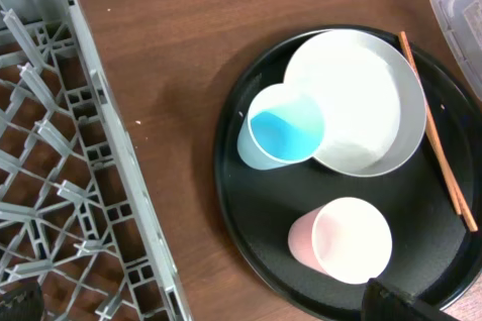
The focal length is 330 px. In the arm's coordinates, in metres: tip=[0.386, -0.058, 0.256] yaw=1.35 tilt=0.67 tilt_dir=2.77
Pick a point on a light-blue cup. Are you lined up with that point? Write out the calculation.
Light-blue cup: at (282, 127)
Where the gripper would land, going straight down: (175, 264)
Offset right in the image ~ 0.111 m
Offset up in the image ~ 0.146 m
Image right, in the arm's axes = (cos(yaw), sin(yaw)) = (cos(1.35), sin(1.35)) = (0.219, 0.976)
Image up, in the arm's axes = (-sin(yaw), cos(yaw)) = (-0.976, 0.219)
Move = offset right * image right + offset up * image up = 0.111 * (0.219, 0.976) + 0.146 * (-0.976, 0.219) = (-0.118, 0.140) m
Target = tip + move = (0.386, -0.058) + (-0.118, 0.140) = (0.268, 0.082) m
Distance to move = sqrt((-0.118)**2 + 0.140**2) = 0.183 m
Lined up (within 0.02 m)? 0.183 >= 0.02, so no
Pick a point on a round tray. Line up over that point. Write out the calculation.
Round tray: at (440, 253)
Where the gripper would land, going straight down: (175, 264)
Offset right in the image ~ 0.321 m
Offset up in the image ~ 0.012 m
Image right, in the arm's axes = (cos(yaw), sin(yaw)) = (cos(1.35), sin(1.35)) = (0.219, 0.976)
Image up, in the arm's axes = (-sin(yaw), cos(yaw)) = (-0.976, 0.219)
Move = offset right * image right + offset up * image up = 0.321 * (0.219, 0.976) + 0.012 * (-0.976, 0.219) = (0.059, 0.316) m
Target = tip + move = (0.386, -0.058) + (0.059, 0.316) = (0.445, 0.258) m
Distance to move = sqrt(0.059**2 + 0.316**2) = 0.321 m
Lined up before the move (within 0.02 m)? 0.321 >= 0.02, so no
